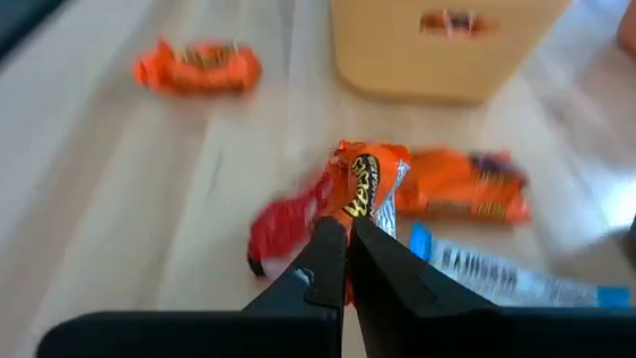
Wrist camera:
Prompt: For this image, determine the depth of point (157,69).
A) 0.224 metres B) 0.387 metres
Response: A

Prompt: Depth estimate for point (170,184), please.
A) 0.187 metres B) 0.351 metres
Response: A

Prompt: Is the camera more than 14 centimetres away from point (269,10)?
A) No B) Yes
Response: B

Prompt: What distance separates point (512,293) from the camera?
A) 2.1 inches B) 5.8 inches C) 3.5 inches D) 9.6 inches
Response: B

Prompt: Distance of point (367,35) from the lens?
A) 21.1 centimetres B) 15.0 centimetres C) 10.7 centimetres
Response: A

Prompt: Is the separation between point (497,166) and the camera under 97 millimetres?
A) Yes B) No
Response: B

